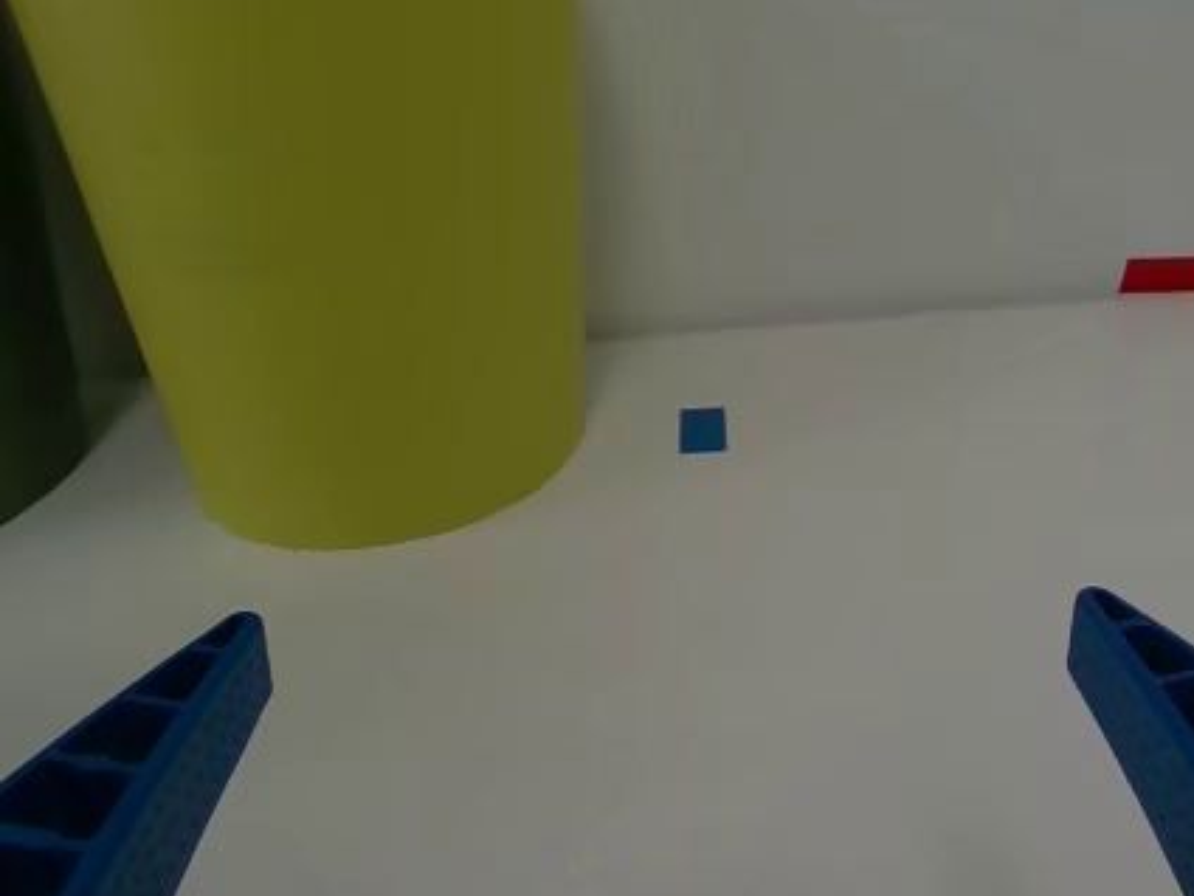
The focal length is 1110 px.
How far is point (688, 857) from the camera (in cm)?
26.1
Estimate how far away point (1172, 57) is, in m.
0.51
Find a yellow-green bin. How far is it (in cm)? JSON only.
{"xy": [336, 184], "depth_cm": 33.8}
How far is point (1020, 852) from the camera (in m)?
0.26
